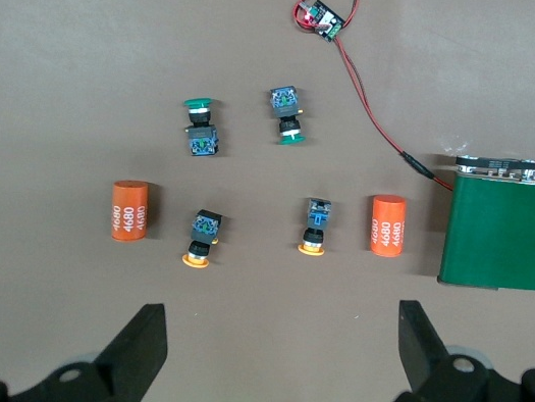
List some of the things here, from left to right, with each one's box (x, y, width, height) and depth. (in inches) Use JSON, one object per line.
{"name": "orange cylinder", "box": [112, 181, 36, 61], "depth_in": 21.6}
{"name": "small circuit board", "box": [308, 0, 36, 42], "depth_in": 21.2}
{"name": "orange cylinder", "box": [370, 195, 37, 62], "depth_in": 21.6}

